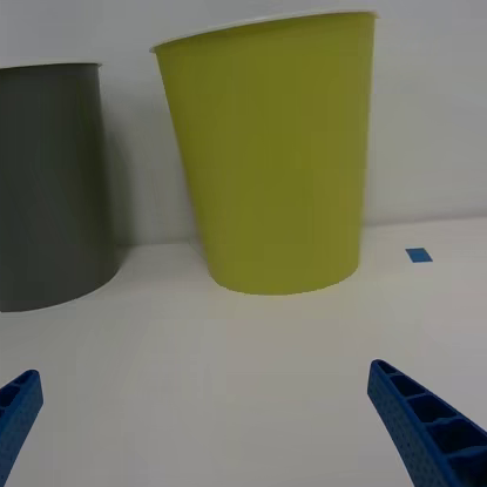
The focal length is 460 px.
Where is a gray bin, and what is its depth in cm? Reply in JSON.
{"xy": [25, 187], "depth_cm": 42.5}
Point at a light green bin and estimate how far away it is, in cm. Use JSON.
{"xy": [272, 163], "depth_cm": 38.0}
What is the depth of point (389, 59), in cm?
50.6
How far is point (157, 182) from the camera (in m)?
0.59
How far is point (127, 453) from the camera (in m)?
0.26
